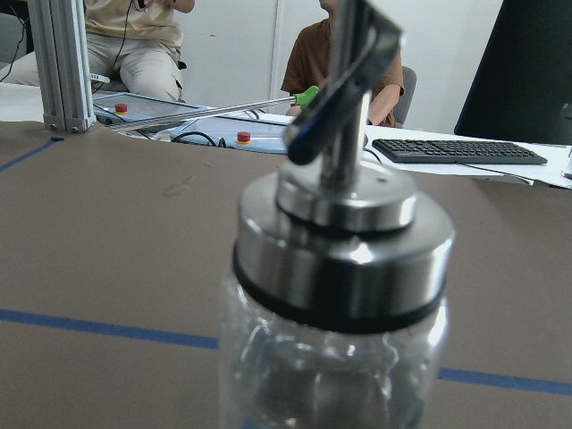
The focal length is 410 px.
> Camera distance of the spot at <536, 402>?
It's about 10.2 inches away.
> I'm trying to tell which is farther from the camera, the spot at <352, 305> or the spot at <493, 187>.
It would be the spot at <493, 187>.
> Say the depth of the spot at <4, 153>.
20.9 inches, roughly.
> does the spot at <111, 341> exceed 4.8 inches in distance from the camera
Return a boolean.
True
